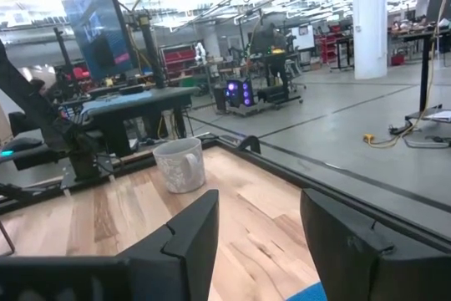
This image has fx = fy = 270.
Do you need to move left to be aligned with the pale grey-white mug? Return a boolean.
=> True
Estimate how far from the lens the pale grey-white mug is. Round it.
=> About 0.53 metres.
